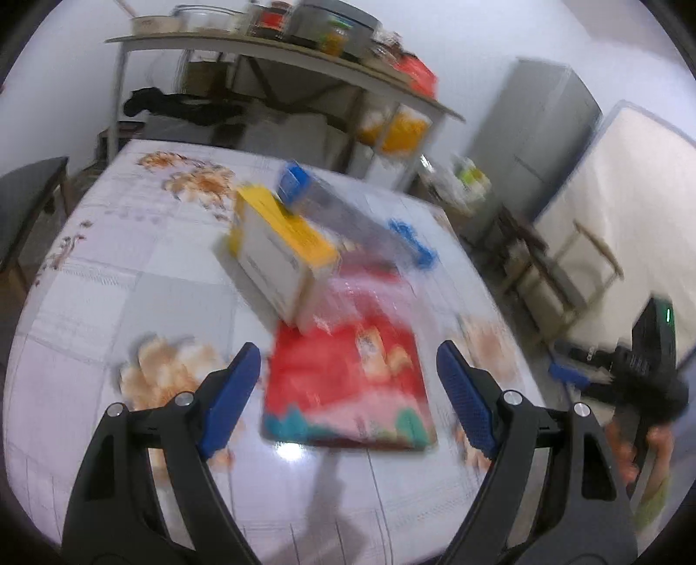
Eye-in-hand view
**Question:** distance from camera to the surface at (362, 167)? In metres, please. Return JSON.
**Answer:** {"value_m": 1.58}

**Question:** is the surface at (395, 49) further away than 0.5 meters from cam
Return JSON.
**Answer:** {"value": true}

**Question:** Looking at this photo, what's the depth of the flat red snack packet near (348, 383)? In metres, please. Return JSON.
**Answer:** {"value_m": 0.21}

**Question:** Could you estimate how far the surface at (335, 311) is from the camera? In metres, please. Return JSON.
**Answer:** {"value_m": 0.24}

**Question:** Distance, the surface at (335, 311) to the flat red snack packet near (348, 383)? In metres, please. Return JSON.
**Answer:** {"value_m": 0.07}

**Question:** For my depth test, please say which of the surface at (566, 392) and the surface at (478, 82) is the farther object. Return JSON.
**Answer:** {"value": "surface at (478, 82)"}

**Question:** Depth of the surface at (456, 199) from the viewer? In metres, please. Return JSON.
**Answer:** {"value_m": 1.47}

